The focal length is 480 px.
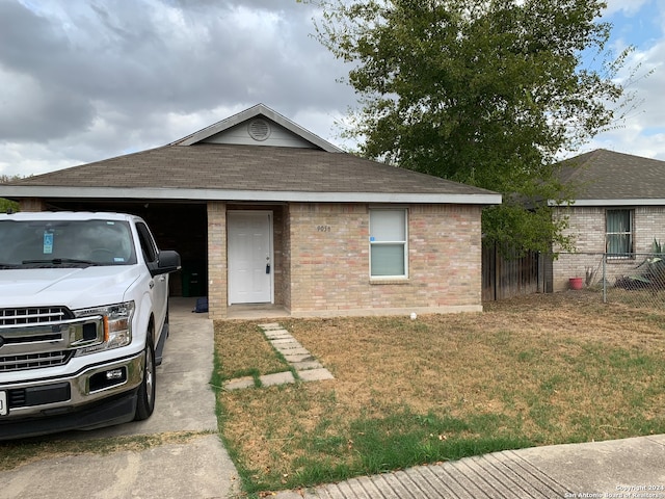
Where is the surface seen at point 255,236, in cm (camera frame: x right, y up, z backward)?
(-189, 32, -1172)

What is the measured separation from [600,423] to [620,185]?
14.9 m

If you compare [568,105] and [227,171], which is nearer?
[227,171]

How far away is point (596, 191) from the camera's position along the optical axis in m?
16.2

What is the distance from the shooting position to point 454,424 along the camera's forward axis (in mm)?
4383

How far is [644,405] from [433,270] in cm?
629

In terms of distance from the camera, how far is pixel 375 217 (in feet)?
35.9

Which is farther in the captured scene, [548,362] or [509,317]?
[509,317]

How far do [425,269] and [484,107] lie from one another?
5.65 meters

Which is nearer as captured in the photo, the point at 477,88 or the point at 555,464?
the point at 555,464

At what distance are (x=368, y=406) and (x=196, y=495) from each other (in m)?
2.08

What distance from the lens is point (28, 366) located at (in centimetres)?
360

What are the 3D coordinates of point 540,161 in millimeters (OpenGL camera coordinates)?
(6248, 2633, -14398)

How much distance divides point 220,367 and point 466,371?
10.6 ft

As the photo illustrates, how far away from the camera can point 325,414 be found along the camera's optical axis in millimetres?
4715

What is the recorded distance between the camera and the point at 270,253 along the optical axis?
1173cm

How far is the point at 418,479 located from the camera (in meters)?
3.45

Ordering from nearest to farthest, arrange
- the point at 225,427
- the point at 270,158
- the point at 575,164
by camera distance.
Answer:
the point at 225,427
the point at 270,158
the point at 575,164

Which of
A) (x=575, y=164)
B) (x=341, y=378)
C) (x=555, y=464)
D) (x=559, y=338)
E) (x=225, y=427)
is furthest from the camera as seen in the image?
(x=575, y=164)

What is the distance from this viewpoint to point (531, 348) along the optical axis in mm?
7461

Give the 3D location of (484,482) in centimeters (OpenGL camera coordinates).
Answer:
(107, -164, -338)

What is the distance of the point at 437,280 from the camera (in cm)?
1110

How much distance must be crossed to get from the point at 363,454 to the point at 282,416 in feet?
3.80
